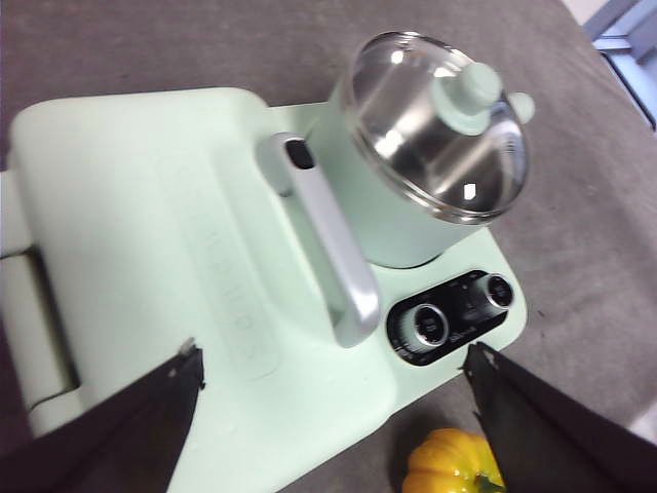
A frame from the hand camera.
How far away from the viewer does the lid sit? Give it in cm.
31.2 cm
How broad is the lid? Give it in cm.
10.1 cm
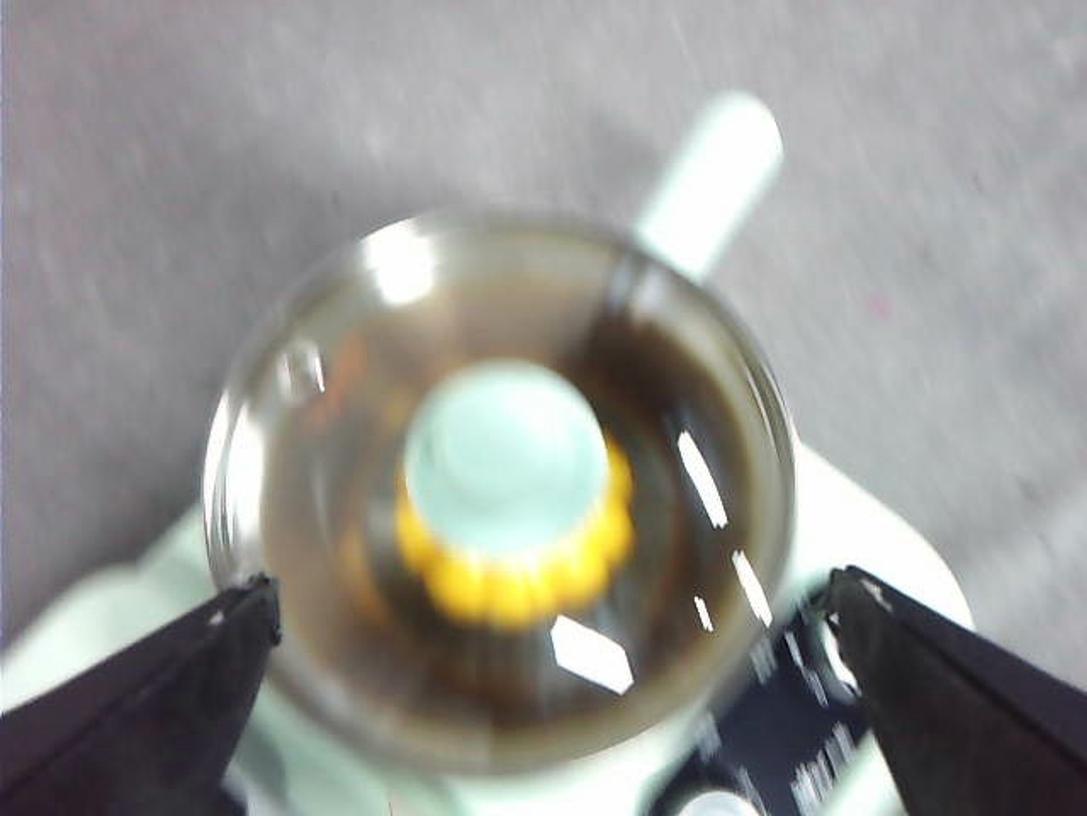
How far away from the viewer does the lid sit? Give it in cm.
16.7 cm
